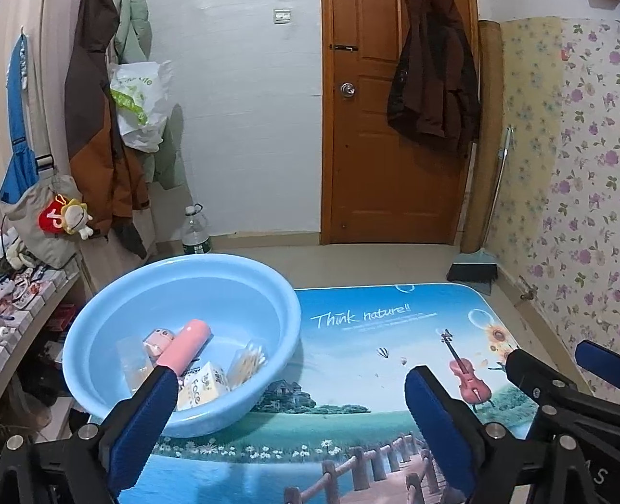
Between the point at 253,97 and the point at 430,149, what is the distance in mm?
988

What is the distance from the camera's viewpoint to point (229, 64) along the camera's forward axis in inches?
48.04

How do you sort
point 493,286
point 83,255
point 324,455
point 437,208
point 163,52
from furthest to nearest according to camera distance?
1. point 437,208
2. point 493,286
3. point 163,52
4. point 83,255
5. point 324,455

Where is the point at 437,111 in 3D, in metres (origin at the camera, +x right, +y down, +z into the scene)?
(0.614, -0.682, 1.214)

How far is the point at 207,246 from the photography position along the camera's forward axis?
1.533 m

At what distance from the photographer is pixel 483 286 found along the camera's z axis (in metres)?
1.410

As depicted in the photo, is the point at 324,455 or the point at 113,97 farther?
the point at 113,97

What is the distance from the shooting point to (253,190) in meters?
1.578

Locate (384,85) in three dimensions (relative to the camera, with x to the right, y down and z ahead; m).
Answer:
(0.393, -0.873, 1.335)

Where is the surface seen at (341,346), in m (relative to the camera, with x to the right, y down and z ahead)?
(0.041, 0.120, 0.364)

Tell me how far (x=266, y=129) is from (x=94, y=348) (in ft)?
4.525

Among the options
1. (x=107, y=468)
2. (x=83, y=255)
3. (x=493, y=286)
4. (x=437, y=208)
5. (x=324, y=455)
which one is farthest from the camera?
(x=437, y=208)

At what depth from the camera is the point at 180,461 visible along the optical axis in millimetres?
210

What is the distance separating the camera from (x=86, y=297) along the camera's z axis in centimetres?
90.0

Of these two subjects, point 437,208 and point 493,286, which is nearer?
point 493,286

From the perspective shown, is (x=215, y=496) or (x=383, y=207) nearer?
(x=215, y=496)

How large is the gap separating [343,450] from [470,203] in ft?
5.759

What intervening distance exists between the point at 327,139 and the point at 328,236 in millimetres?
563

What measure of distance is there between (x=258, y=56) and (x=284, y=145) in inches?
19.71

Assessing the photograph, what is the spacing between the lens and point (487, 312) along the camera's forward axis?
427 millimetres

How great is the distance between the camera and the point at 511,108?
1186 mm

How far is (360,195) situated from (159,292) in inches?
55.75

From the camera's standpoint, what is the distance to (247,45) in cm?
117.7
